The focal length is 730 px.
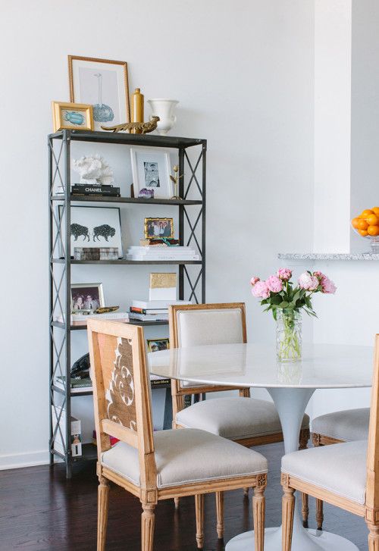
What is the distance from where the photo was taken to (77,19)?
3900 mm

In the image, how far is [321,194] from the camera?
4.64 m

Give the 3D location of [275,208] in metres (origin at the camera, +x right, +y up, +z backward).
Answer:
(0.54, 0.42, -4.57)

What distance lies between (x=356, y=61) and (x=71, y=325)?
2320mm

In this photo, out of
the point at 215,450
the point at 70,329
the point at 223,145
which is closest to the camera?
the point at 215,450

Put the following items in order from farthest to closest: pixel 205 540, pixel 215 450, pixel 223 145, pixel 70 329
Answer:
1. pixel 223 145
2. pixel 70 329
3. pixel 205 540
4. pixel 215 450

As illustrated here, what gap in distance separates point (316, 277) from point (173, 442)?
30.9 inches

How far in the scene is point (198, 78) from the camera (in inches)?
168

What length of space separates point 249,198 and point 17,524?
2.35 m

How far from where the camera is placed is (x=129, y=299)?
4.11 meters

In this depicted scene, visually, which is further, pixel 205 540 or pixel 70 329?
pixel 70 329

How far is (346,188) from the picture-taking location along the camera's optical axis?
174 inches

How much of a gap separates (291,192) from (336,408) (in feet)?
4.50

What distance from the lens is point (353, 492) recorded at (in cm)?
215

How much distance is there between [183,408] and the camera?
324 cm

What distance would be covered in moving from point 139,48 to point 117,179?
2.45 ft

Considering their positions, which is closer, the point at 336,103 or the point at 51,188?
the point at 51,188

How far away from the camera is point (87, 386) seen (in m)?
3.72

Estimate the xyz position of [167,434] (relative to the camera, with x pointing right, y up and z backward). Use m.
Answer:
(-0.08, -0.55, -2.53)

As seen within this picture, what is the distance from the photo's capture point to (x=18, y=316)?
3.82 m

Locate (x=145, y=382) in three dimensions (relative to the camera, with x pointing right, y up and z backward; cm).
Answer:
(-13, -33, -224)

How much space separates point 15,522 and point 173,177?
197cm

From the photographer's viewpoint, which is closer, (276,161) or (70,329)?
(70,329)
